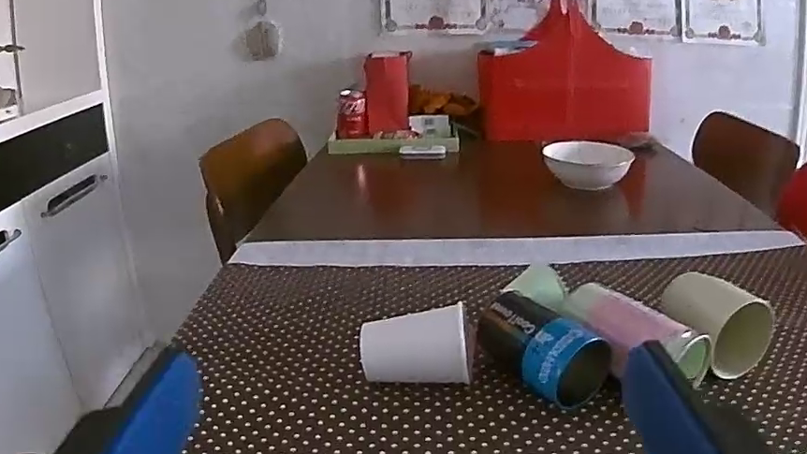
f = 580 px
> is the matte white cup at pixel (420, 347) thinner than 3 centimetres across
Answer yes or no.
No
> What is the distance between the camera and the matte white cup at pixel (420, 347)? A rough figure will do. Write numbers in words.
Forty-six centimetres
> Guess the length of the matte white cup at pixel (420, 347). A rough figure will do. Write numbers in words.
Nine centimetres
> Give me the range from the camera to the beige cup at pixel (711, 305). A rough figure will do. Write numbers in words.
Forty-six centimetres
